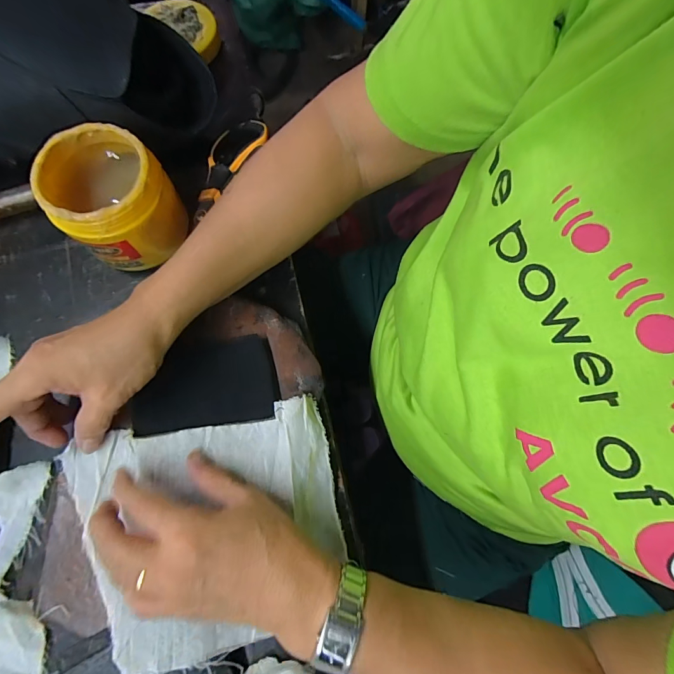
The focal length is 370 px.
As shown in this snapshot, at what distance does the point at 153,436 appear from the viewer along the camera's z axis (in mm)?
296

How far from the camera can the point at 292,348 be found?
32.1 cm

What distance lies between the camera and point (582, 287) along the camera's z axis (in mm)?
184

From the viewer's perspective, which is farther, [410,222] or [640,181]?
[410,222]

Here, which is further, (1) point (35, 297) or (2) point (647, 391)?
(1) point (35, 297)

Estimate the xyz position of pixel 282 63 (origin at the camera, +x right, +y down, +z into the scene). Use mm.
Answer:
(-226, -1125, 1526)

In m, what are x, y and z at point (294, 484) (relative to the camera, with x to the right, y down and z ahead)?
(-0.033, 0.114, 0.286)

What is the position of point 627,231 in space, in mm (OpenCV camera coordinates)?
(126, -46, 161)

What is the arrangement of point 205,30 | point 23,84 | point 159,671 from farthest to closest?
point 205,30 → point 23,84 → point 159,671

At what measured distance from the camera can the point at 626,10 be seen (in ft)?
0.44

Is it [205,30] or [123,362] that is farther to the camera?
[205,30]

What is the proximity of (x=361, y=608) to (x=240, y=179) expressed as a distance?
0.982 ft

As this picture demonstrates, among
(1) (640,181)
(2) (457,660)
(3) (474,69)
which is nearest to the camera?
(1) (640,181)

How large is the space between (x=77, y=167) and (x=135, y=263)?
87 mm

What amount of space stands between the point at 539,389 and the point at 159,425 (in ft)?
0.90

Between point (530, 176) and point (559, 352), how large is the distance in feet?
0.31

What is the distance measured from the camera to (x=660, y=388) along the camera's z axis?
16.6 centimetres

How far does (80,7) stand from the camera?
0.29 meters

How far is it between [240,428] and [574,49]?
29.9cm

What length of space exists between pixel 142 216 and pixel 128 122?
0.10m

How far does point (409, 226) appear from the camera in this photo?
603 mm

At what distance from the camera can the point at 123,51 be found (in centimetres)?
30.1

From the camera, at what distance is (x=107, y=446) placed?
29.1 centimetres
